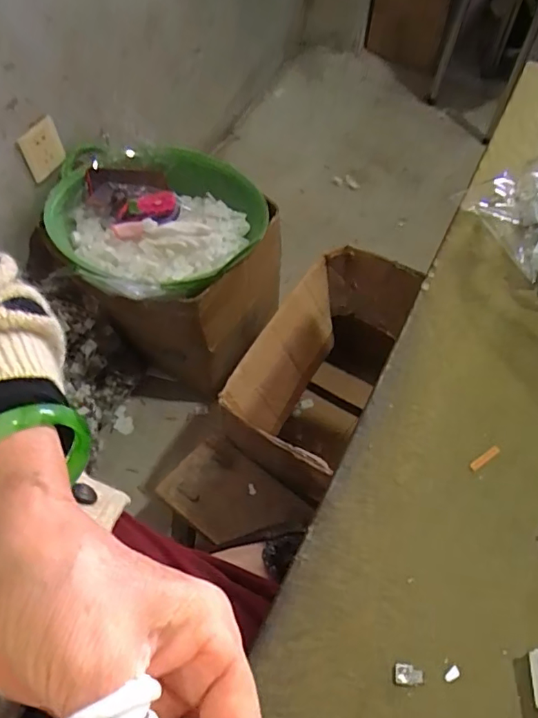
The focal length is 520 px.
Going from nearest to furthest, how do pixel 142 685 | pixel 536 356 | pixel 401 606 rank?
pixel 142 685 < pixel 401 606 < pixel 536 356

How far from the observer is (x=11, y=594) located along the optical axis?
0.177m

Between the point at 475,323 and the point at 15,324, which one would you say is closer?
the point at 15,324

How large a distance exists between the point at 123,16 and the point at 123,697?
1.230m

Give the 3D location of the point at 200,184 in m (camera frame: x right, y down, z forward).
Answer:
(-0.139, -0.354, 1.055)

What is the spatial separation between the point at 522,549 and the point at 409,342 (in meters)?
0.138

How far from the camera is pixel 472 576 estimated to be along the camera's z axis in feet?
0.868

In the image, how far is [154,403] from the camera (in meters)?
1.109

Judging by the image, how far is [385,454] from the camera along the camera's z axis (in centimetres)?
30.2

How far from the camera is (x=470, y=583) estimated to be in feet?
0.863

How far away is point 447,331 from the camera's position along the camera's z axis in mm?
349

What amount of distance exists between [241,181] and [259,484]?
581mm

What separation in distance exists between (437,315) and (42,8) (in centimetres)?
90.8

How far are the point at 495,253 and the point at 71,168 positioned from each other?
86.7cm

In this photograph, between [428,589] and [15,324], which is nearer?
[428,589]

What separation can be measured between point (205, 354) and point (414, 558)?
755 mm

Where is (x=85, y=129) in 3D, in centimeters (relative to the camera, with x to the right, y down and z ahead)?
(-35.5, -44.5, 101.0)

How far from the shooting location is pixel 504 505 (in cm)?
28.7

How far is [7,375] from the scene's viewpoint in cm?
26.7

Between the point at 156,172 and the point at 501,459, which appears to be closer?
the point at 501,459

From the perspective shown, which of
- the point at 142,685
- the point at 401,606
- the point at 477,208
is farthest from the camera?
the point at 477,208

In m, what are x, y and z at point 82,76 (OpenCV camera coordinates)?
(-0.347, -0.526, 0.969)

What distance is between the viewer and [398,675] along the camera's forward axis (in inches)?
9.46
